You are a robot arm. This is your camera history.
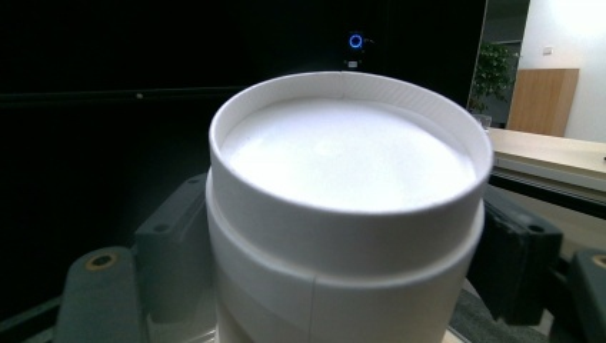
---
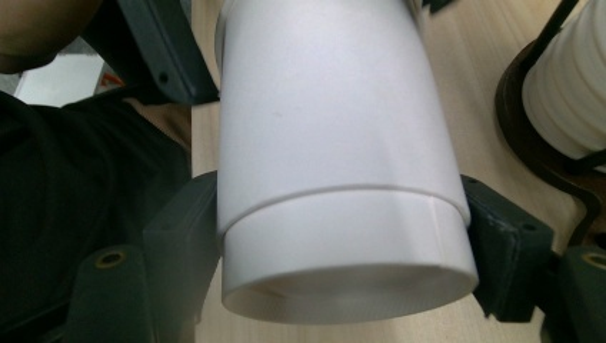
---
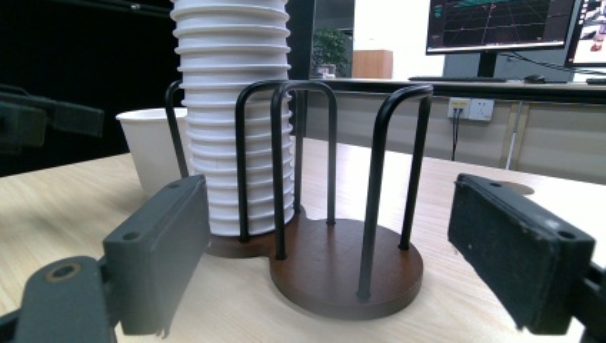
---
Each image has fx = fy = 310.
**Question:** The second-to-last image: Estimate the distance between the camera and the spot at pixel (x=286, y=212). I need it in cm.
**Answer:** roughly 5.5 cm

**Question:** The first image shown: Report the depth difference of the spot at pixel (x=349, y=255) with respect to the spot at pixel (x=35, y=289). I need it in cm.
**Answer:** roughly -97.7 cm

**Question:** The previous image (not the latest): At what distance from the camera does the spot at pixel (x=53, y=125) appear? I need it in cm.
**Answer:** roughly 27.3 cm

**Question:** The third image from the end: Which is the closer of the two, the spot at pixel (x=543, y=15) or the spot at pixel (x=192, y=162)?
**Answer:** the spot at pixel (x=192, y=162)

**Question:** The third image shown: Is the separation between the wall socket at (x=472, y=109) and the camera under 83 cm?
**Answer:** nope

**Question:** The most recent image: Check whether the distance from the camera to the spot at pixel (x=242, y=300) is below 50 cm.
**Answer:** yep

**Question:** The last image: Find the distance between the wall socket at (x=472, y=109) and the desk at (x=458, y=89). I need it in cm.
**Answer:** roughly 10.8 cm

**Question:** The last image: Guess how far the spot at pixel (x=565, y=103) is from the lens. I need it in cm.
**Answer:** roughly 115.2 cm

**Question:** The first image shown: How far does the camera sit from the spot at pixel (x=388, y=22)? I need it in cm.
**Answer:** roughly 124.1 cm

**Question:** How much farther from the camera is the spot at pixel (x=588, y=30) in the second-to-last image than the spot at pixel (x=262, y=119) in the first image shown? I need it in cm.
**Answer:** 4.5 cm

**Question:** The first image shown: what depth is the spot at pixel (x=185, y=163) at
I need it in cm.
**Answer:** roughly 114.4 cm

